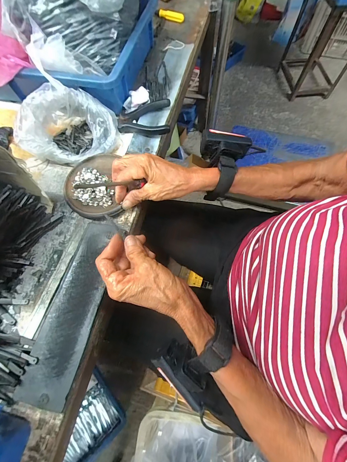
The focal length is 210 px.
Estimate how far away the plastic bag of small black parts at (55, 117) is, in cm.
34.9
